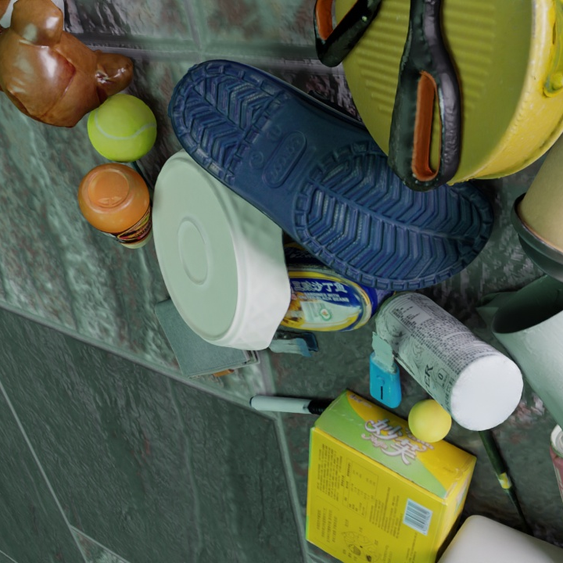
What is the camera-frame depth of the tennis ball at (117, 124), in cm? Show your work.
Edge pixels: (87, 128), (157, 128)
Real size across the view ≈ 6.8 cm
Size in pixels = 157 - 87 = 70 px
Focal length ≈ 720 px
Depth = focal length * real size / size in pixels = 720 * 6.8 / 70 = 69.9 cm
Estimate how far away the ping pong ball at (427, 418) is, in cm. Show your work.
Edge pixels: (407, 420), (452, 420)
Real size across the view ≈ 4.2 cm
Size in pixels = 452 - 407 = 45 px
Depth = focal length * real size / size in pixels = 720 * 4.2 / 45 = 67.2 cm
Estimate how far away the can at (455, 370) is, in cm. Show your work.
Edge pixels: (372, 341), (523, 384)
Real size across the view ≈ 12.3 cm
Size in pixels = sqrt((523 - 372)^2 + (384 - 341)^2) = 157 px
Depth = focal length * real size / size in pixels = 720 * 12.3 / 157 = 56.4 cm
